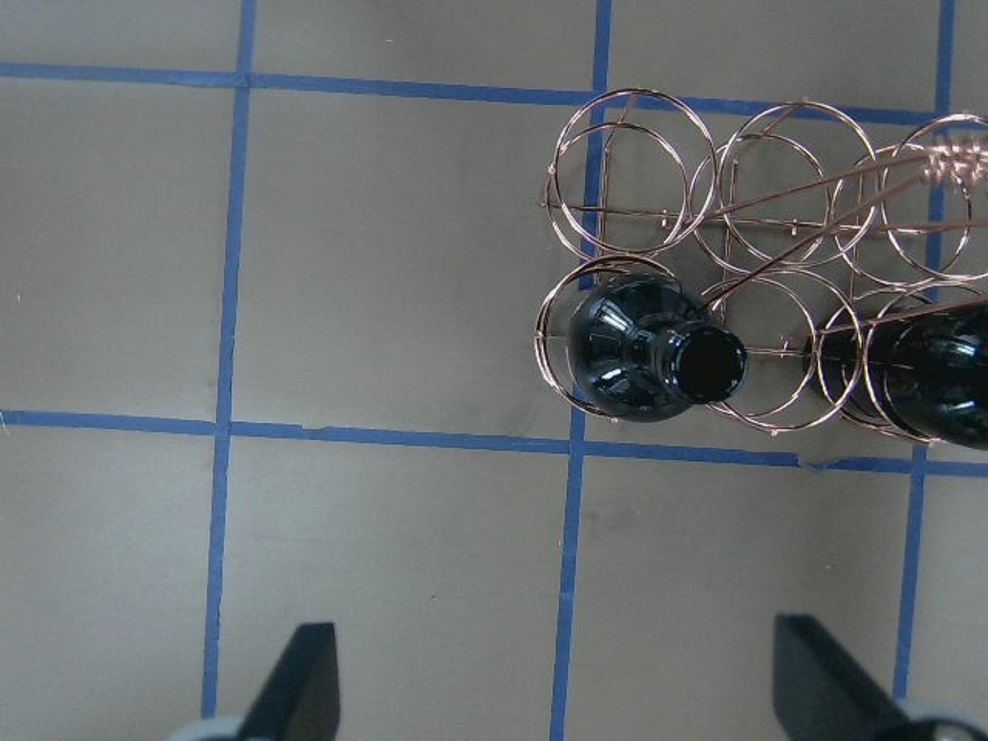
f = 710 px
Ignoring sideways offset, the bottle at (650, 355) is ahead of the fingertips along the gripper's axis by 124 mm.
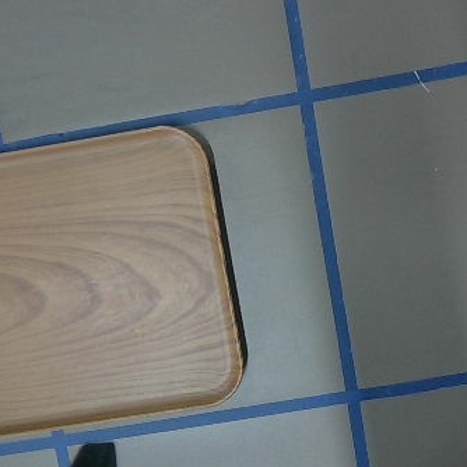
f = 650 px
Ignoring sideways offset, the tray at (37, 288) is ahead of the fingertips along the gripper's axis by 351 mm.
